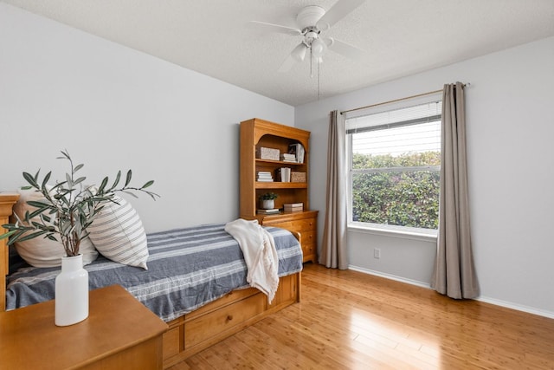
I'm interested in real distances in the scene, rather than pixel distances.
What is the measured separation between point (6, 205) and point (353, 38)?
259 centimetres

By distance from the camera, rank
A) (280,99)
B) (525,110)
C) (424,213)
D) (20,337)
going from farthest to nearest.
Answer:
(280,99)
(424,213)
(525,110)
(20,337)

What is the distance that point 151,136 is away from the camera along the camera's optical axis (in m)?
2.77

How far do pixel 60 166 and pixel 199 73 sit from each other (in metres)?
1.73

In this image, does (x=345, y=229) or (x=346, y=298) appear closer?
(x=346, y=298)

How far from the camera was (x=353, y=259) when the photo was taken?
371 cm

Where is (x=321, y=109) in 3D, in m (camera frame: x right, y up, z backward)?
(0.68, 1.15, -4.11)

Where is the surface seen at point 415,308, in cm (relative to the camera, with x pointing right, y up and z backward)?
(132, -117, -255)

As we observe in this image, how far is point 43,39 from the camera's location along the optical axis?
2123mm

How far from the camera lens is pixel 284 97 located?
13.2 feet

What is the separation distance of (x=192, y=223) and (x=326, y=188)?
191cm

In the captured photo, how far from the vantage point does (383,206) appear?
11.6ft

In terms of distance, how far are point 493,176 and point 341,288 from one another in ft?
6.36

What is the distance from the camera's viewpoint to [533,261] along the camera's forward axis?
2.47 metres

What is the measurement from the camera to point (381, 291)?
2963 millimetres

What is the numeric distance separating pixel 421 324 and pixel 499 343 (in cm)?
51

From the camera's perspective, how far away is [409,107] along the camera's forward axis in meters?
3.24

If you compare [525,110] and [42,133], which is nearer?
[42,133]

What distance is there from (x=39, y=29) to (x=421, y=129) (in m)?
3.80

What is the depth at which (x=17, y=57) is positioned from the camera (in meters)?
2.02

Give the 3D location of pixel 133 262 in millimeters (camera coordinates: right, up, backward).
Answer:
(-881, -474, -1648)

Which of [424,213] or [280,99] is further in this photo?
[280,99]

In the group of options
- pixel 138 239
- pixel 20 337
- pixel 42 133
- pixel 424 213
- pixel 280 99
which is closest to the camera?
pixel 20 337
